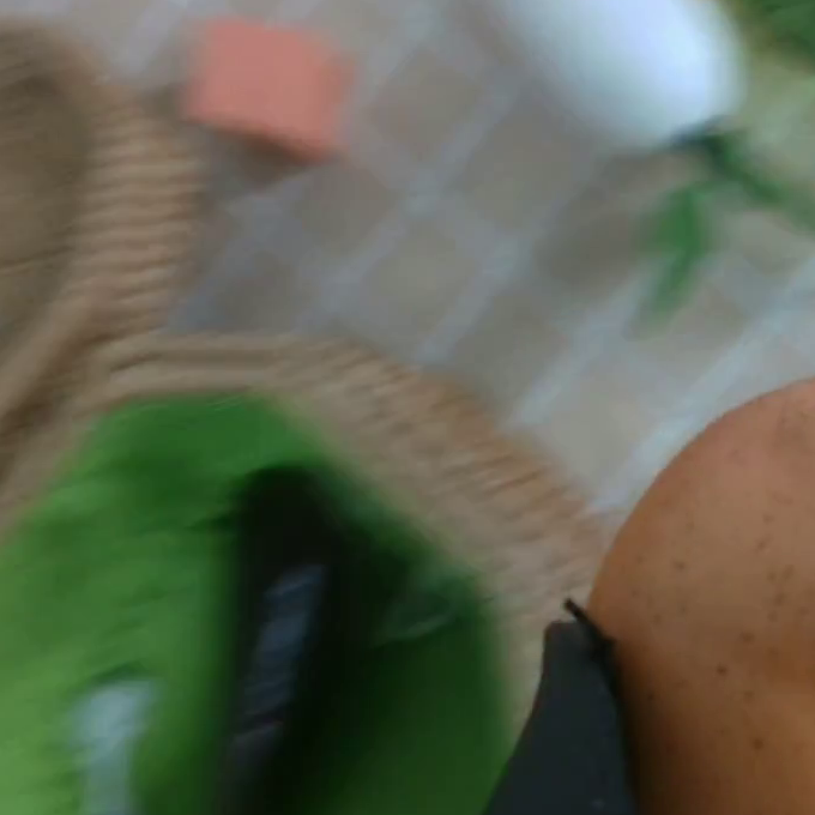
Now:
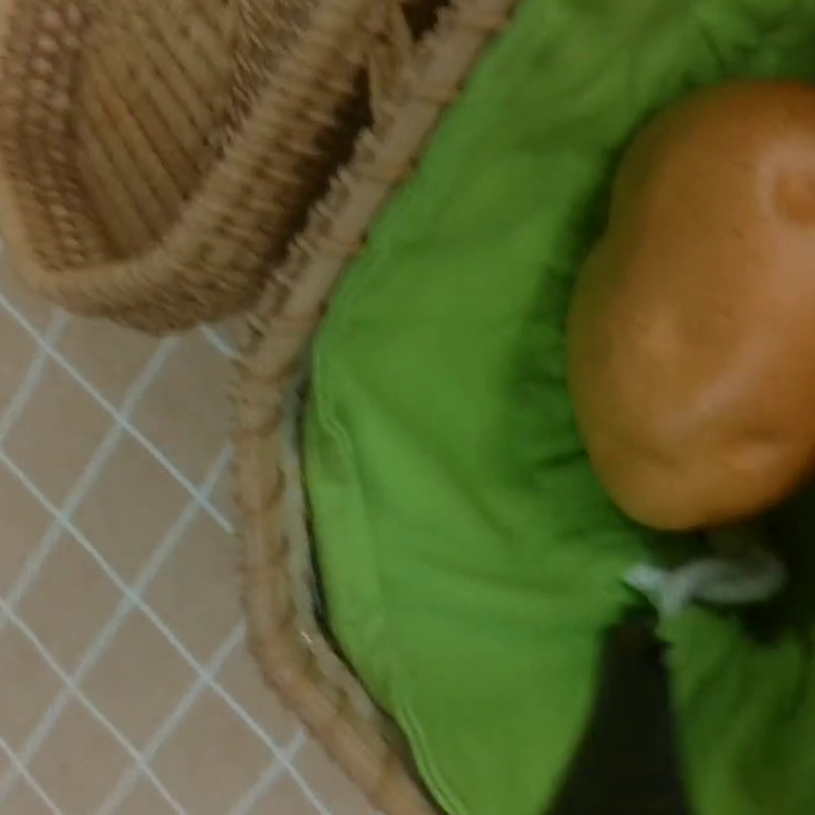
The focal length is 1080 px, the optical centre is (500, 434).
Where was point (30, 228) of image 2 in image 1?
out of view
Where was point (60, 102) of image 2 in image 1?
out of view
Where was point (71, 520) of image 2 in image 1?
out of view
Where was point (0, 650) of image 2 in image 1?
out of view
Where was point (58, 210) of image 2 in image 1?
out of view
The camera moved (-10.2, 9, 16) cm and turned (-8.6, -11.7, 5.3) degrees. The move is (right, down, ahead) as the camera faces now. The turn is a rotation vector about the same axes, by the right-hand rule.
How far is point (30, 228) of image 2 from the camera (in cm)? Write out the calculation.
In image 1: out of view, so can't triangulate
Estimated depth ≈ 26.9 cm
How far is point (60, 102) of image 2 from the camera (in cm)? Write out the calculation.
In image 1: out of view, so can't triangulate
Estimated depth ≈ 31.0 cm
